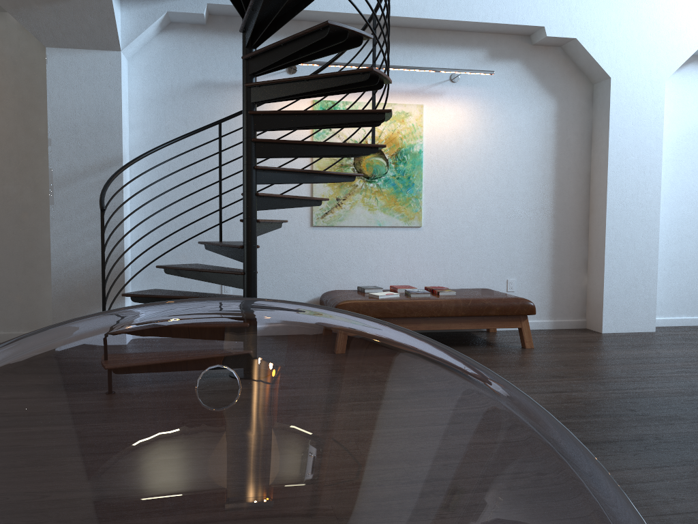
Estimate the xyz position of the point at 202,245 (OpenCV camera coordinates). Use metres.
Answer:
(-1.38, -0.16, 5.68)

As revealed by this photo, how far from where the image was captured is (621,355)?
5095 mm

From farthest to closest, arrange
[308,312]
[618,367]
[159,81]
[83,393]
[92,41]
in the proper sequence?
[159,81] > [92,41] > [618,367] > [308,312] > [83,393]

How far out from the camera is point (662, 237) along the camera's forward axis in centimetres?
651

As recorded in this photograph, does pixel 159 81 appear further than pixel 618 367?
Yes

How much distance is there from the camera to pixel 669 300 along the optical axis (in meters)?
6.57

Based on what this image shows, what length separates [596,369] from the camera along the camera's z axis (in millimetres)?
4580

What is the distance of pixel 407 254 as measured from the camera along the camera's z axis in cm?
603

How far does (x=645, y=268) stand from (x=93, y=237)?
5.33 meters

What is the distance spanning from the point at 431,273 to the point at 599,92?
2527 millimetres

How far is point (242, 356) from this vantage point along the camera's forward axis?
0.55m

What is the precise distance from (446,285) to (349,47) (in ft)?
9.89

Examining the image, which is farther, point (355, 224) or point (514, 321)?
point (355, 224)

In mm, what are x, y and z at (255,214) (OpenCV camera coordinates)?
(-661, -334, 4260)

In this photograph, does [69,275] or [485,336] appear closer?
[69,275]

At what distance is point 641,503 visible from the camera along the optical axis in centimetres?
237

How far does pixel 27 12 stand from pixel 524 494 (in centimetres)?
557

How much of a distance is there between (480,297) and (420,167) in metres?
1.49

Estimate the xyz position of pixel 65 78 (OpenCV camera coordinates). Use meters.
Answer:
(-2.39, -1.55, 5.10)

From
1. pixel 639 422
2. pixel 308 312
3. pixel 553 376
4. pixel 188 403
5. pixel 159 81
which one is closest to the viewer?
pixel 188 403

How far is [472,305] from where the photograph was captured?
205 inches

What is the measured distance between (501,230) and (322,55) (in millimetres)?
3058

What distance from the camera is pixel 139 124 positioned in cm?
551
